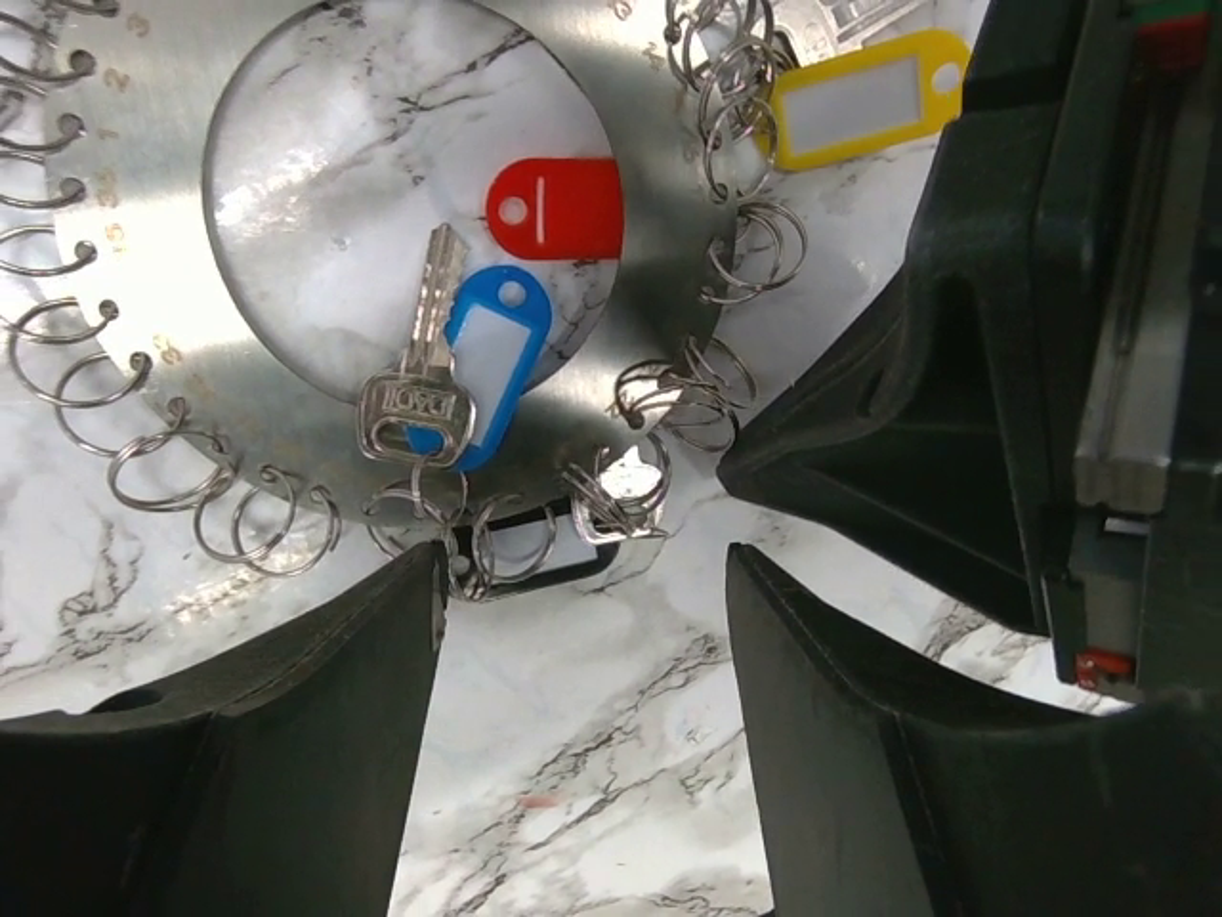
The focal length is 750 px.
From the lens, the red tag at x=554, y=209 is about 166 millimetres away.
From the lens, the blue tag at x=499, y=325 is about 171 millimetres away.
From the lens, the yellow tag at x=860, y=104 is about 170 millimetres away.
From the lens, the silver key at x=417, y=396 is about 168 millimetres away.
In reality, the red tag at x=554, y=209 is 21 millimetres wide.
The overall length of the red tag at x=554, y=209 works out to 30 millimetres.
